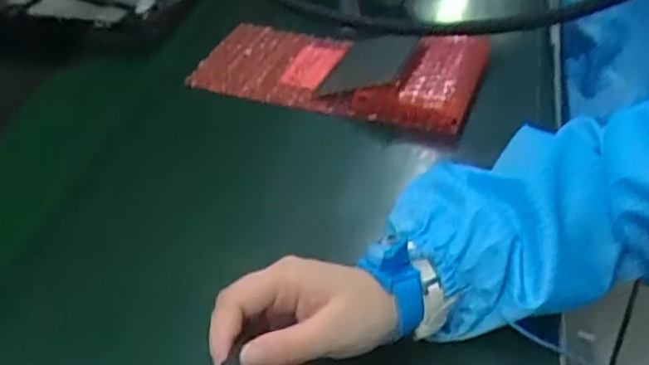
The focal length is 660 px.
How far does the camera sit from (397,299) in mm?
368

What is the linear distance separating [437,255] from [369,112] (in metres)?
0.23

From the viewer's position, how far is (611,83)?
823 millimetres

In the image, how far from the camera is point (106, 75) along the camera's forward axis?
79.4cm

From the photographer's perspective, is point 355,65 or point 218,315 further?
point 355,65

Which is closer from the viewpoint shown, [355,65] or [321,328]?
[321,328]

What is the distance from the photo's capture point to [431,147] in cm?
57.3

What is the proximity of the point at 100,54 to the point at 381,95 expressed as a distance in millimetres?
358

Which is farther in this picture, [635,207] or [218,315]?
[635,207]

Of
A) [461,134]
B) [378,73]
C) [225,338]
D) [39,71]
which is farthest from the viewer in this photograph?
[39,71]

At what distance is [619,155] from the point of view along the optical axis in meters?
0.40

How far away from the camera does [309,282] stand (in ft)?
1.15

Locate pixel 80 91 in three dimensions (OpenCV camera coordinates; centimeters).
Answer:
(-30.1, -11.2, 82.1)

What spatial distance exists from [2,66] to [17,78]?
0.02 m

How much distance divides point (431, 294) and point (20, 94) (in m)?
0.65

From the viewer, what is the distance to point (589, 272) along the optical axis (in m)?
0.41

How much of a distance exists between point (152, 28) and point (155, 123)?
0.11 meters

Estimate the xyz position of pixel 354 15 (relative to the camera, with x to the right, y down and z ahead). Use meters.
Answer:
(0.038, -0.207, 0.822)

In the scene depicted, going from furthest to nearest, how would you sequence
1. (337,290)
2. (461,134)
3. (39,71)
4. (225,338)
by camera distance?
(39,71)
(461,134)
(337,290)
(225,338)

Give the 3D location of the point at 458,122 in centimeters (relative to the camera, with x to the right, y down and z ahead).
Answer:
(11.7, -5.2, 57.7)

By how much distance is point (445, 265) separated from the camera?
0.39 m

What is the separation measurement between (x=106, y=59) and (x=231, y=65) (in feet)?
0.62

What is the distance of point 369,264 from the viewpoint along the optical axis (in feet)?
1.24
